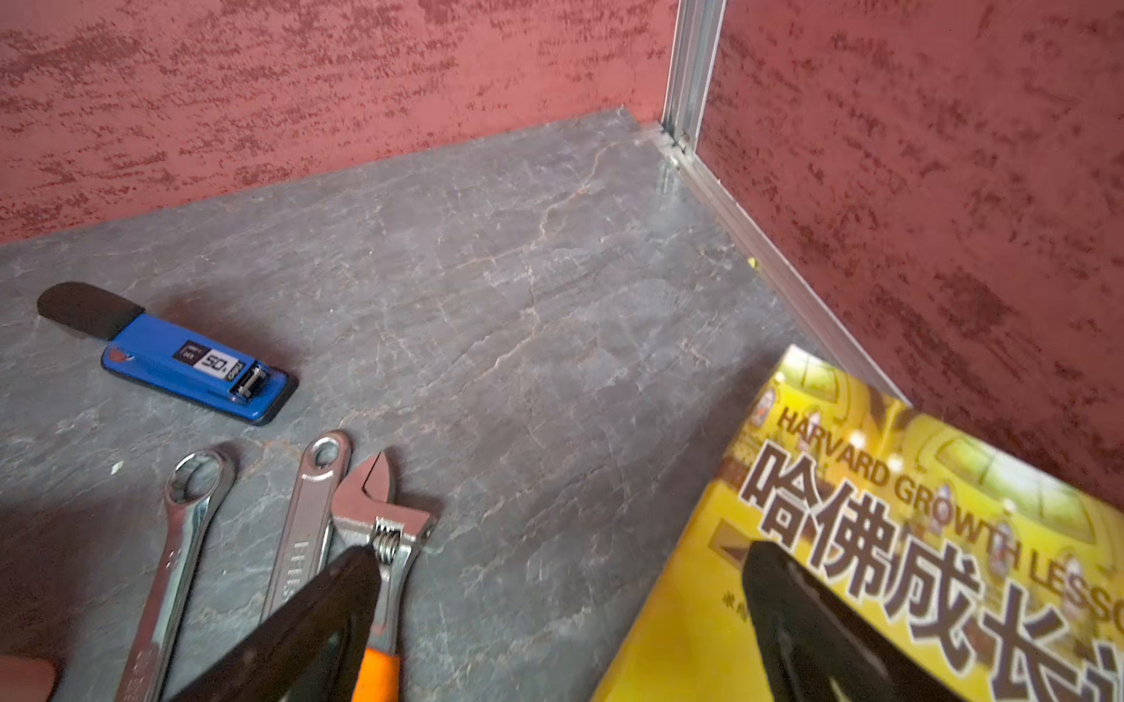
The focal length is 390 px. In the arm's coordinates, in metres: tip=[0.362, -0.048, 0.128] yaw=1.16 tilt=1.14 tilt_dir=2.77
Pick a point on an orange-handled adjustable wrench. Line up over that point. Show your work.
Orange-handled adjustable wrench: at (384, 522)
Going straight down, the gripper lands at: (576, 625)
Error right in the picture ≈ -0.098 m
Error up in the picture ≈ 0.039 m
Picture right, in the arm's axes = (cos(yaw), sin(yaw)) = (cos(1.16), sin(1.16)) = (0.399, 0.917)
Picture up, in the arm's axes = (-sin(yaw), cos(yaw)) = (-0.917, 0.399)
Move = error right * picture right + error up * picture up = -0.098 * (0.399, 0.917) + 0.039 * (-0.917, 0.399) = (-0.075, -0.074) m
Goal = tip + move = (0.362, -0.048) + (-0.075, -0.074) = (0.287, -0.122) m
Length of the move = sqrt((-0.075)^2 + (-0.074)^2) = 0.105 m
Lined up before the move (within 0.02 m)? 0.105 >= 0.02, so no
